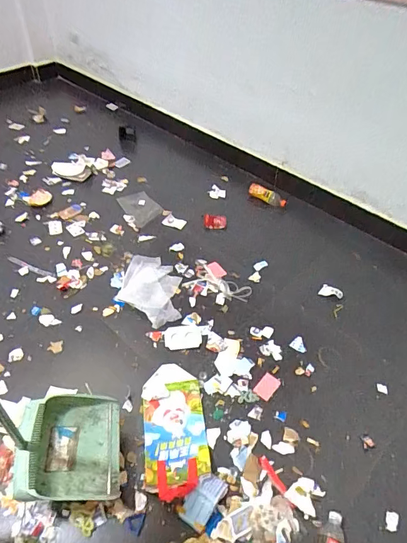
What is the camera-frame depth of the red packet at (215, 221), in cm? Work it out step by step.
Opposite edges: (203, 221), (227, 223)
True size across the view ≈ 11.3 cm
Size in pixels = sqrt((227 - 203)^2 + (223 - 221)^2) = 24 px
Focal length ≈ 390 px
Depth = focal length * true size / size in pixels = 390 * 11.3 / 24 = 183.6 cm
